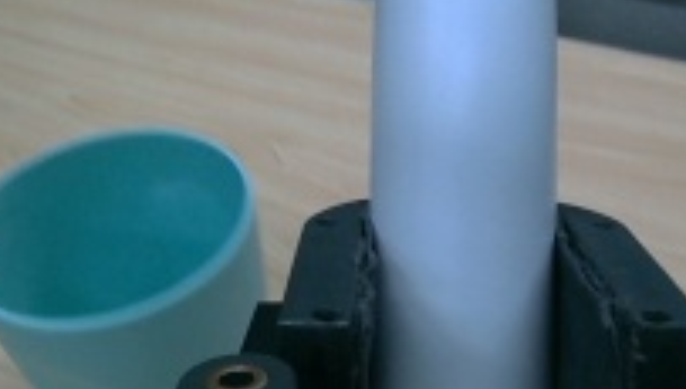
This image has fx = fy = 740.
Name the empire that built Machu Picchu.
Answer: The Inca Empire
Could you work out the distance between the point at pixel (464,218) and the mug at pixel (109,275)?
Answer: 214 mm
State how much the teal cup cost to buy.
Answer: I can't tell what the teal cup cost from a photo.
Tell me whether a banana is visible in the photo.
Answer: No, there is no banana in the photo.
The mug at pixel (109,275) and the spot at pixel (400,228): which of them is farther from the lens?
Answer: the mug at pixel (109,275)
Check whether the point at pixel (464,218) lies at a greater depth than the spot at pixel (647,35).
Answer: no
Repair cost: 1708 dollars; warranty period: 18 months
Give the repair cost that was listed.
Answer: The repair cost is 1708 dollars.
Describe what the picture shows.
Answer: A smooth pale cylinder stands between the black jaws of a gripper, with an open teal cup to the left on a light wood-grain surface.
